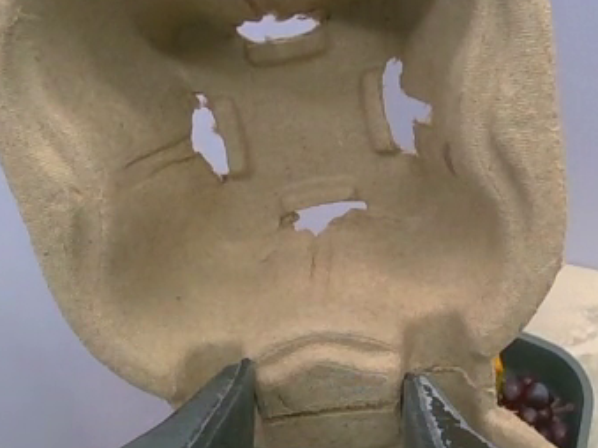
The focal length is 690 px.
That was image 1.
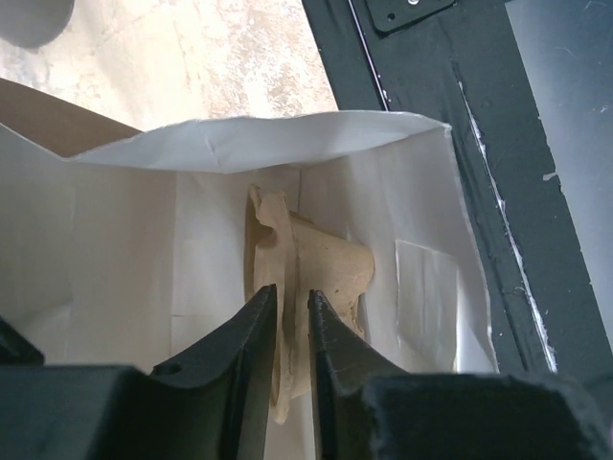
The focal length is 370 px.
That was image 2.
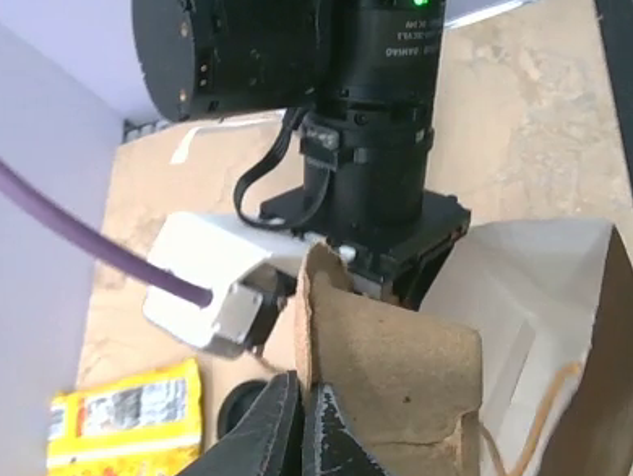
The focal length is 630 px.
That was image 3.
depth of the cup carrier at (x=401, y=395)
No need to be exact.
The depth is 15cm.
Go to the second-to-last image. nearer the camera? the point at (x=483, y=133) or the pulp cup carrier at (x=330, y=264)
The pulp cup carrier at (x=330, y=264), it seems.
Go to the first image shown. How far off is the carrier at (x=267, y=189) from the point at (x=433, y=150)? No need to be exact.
Straight line: 4cm.
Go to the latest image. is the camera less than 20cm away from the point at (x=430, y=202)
No
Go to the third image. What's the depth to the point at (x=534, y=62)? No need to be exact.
It's roughly 70cm from the lens.
